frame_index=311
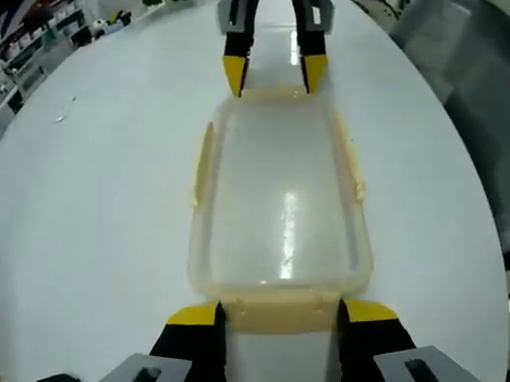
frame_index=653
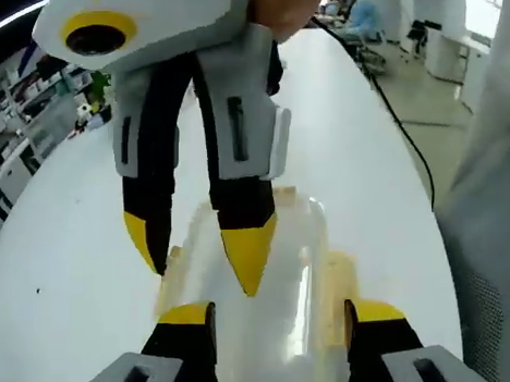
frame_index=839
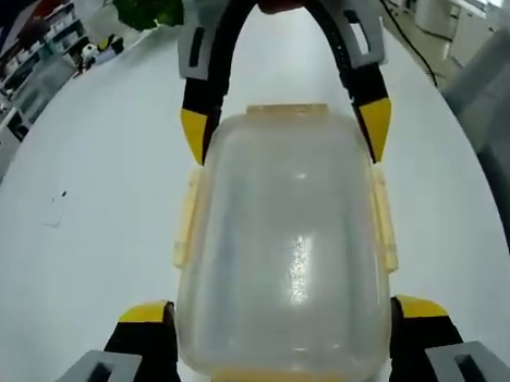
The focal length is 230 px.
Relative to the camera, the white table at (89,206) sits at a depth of 0.251 m.
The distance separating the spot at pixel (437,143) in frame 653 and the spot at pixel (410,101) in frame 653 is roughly 0.766 m.
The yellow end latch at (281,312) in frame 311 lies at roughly 0.107 m from the camera.
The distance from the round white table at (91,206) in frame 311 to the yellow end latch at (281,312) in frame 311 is 0.191 m.
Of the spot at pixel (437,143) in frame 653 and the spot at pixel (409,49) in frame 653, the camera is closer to the spot at pixel (437,143) in frame 653.
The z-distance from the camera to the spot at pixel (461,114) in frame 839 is 0.237 m.
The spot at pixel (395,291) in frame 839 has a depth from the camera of 0.148 m.
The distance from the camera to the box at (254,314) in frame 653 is 0.190 m.
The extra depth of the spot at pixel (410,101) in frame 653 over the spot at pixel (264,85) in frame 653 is 1.844 m.
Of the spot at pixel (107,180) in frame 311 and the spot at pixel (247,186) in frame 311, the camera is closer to the spot at pixel (247,186) in frame 311.
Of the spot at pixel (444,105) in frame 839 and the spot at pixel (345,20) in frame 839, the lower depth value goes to the spot at pixel (345,20) in frame 839.
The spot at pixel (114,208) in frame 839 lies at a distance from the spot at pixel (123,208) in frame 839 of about 0.015 m.
